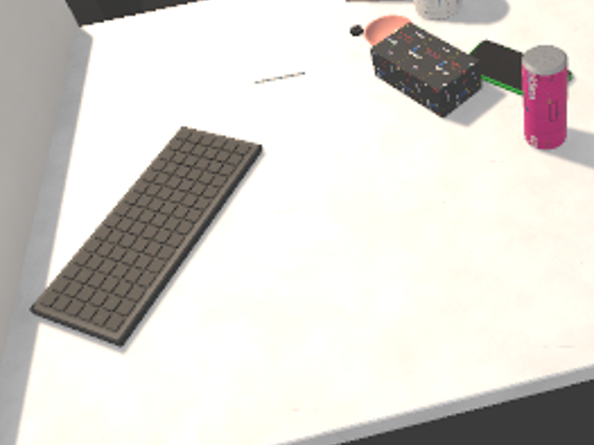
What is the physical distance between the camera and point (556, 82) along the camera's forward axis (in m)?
0.827

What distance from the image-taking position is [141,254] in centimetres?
95.5

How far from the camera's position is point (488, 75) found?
101.2 cm

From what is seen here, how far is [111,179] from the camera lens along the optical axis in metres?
1.068

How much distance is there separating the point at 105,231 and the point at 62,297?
9.2cm

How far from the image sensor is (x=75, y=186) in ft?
3.528

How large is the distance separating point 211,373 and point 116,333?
12.0 centimetres

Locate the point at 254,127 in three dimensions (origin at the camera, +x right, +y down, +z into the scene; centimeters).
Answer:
(-5.8, -13.2, 106.8)

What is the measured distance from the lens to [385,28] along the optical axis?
1.128m

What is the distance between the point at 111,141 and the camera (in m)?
1.117

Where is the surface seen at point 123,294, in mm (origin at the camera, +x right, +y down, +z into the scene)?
(-190, 76, 919)

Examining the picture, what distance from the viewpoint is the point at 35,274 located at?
0.994 meters

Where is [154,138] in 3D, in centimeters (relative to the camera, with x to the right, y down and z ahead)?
(-19.5, -11.9, 109.9)

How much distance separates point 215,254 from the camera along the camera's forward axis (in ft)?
3.102
